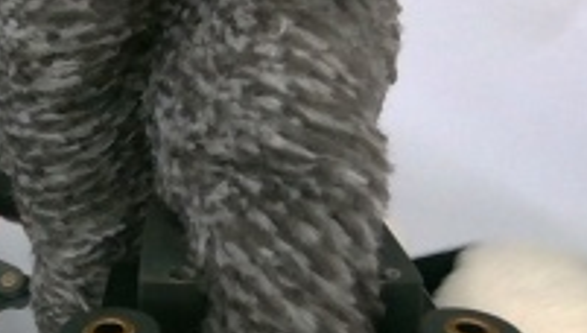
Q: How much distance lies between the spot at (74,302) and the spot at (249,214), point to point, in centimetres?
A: Approximately 4.8 cm.
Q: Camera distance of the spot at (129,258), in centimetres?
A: Approximately 10.2 cm.
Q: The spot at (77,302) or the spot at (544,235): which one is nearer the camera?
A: The spot at (77,302).
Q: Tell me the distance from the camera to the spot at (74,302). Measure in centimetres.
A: Approximately 10.6 cm.
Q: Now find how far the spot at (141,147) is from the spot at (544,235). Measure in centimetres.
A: Approximately 24.5 cm.
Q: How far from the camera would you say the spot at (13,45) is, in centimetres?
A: Approximately 7.9 cm.
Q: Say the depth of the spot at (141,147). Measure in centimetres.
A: Approximately 9.3 cm.
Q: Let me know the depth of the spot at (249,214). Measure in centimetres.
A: Approximately 7.7 cm.
